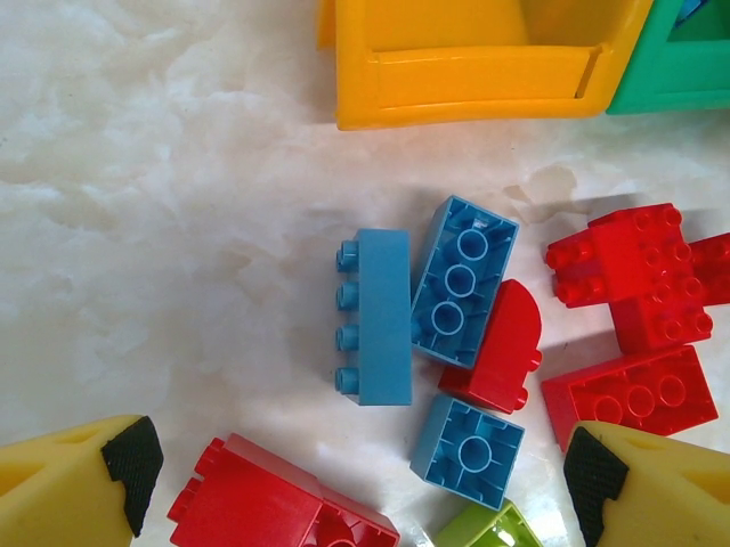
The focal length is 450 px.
* **the spot at x=122, y=437 range from camera (centimeters):** 8.2
* **the spot at x=321, y=496 z distance from camera (centimeters):** 15.2
* **the spot at x=286, y=179 camera distance (centimeters):** 19.6
* **the spot at x=595, y=278 range from camera (centimeters):** 18.4
